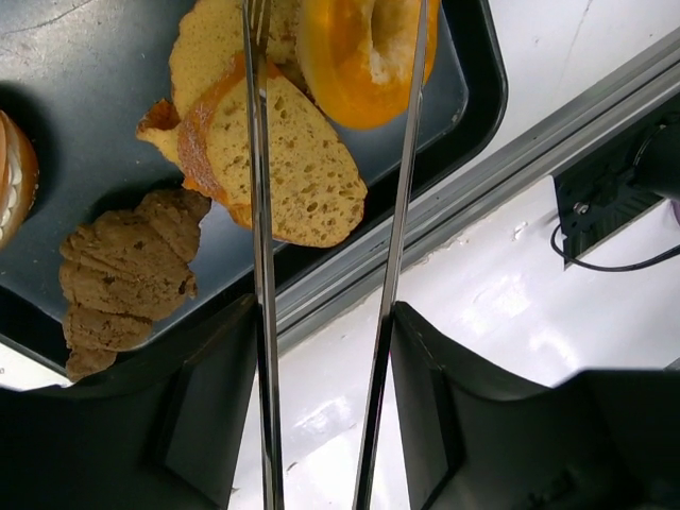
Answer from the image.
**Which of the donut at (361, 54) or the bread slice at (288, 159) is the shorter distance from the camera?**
the donut

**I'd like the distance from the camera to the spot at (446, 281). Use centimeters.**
36.7 centimeters

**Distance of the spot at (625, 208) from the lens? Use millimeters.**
398 millimeters

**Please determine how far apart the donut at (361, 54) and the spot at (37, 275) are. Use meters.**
0.226 meters

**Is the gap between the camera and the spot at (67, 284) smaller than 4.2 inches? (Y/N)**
N

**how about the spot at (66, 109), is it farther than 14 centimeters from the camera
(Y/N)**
Y

